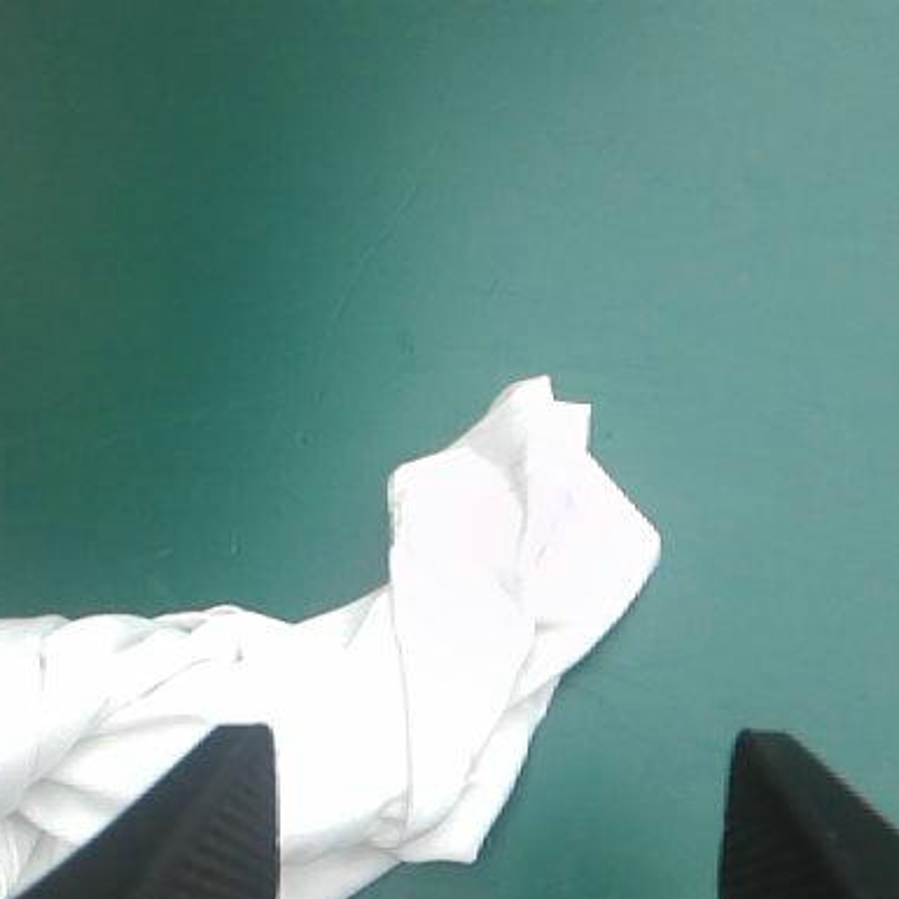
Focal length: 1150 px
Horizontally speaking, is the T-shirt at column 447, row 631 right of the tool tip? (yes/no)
No
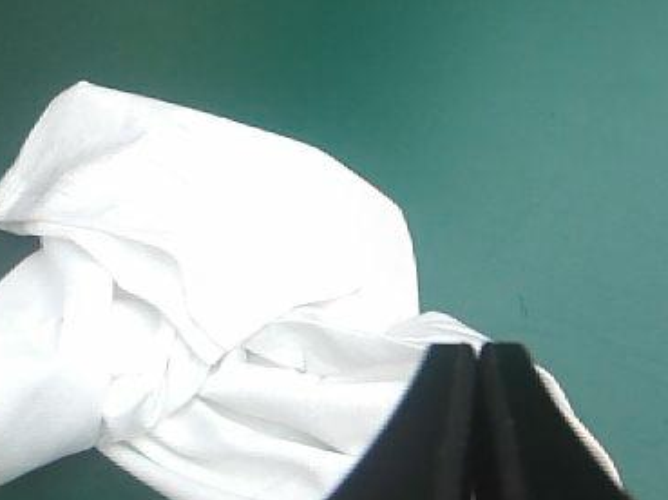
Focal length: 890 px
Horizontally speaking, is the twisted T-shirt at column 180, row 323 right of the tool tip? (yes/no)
No
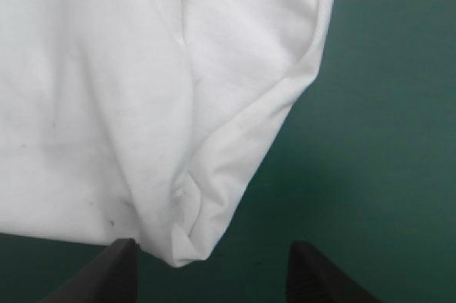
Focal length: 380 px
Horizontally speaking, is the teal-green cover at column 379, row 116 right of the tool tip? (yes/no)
Yes
